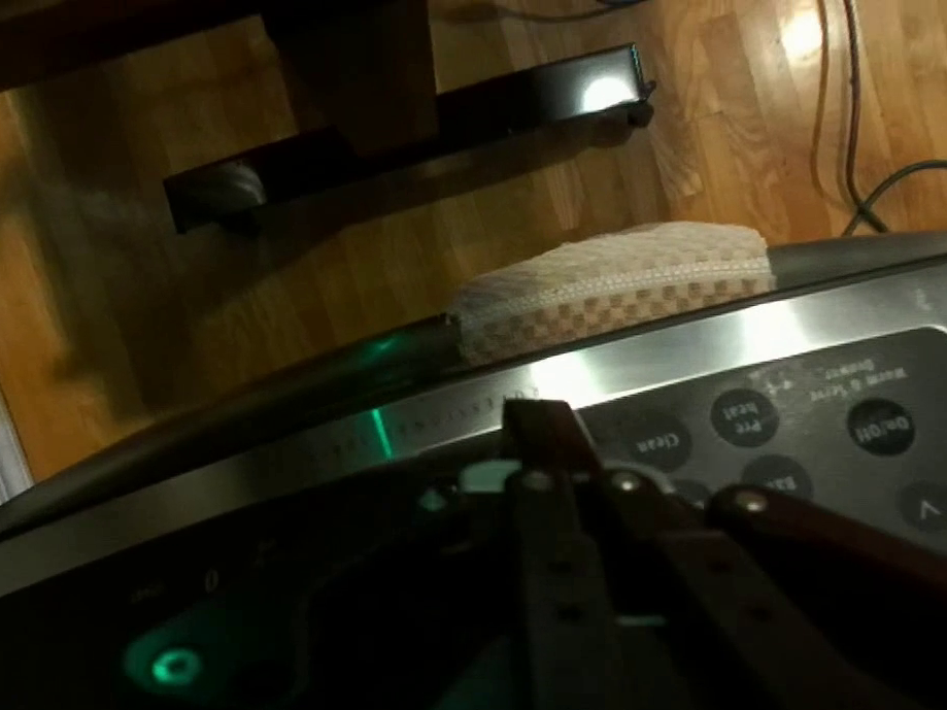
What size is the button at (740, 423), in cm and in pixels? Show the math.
Real size ≈ 1.8 cm
Opposite edges: (728, 441), (761, 393)
Apparent size = sqrt((761 - 728)^2 + (441 - 393)^2) = 58 px
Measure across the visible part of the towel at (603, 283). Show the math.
Real size ≈ 15.5 cm
Opposite edges: (453, 323), (765, 242)
Apparent size = sqrt((765 - 453)^2 + (323 - 242)^2) = 322 px
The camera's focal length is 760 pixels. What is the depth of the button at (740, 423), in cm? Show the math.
Distance from the camera = focal length * real size / apparent size = 760 * 1.8 / 58 = 23.6 cm
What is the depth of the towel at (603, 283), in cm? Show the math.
Distance from the camera = focal length * real size / apparent size = 760 * 15.5 / 322 = 36.6 cm
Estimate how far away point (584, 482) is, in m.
0.127
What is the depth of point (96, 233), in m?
1.102
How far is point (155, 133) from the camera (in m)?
1.080
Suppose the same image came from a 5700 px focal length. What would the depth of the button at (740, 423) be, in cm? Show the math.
Distance from the camera = focal length * real size / apparent size = 5700 * 1.8 / 58 = 176.9 cm
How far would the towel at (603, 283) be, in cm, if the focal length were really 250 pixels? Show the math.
Distance from the camera = focal length * real size / apparent size = 250 * 15.5 / 322 = 12.0 cm
